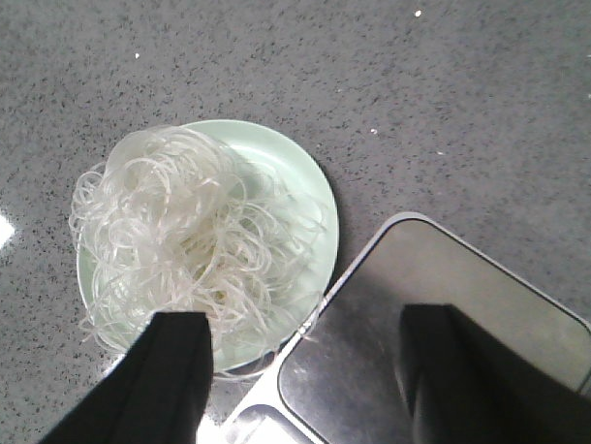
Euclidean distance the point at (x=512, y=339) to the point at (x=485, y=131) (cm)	16.1
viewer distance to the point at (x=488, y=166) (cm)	35.1
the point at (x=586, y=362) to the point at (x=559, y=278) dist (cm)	6.6
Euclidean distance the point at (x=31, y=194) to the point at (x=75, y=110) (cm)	8.0
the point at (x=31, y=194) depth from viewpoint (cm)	38.0
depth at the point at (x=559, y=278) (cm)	31.8
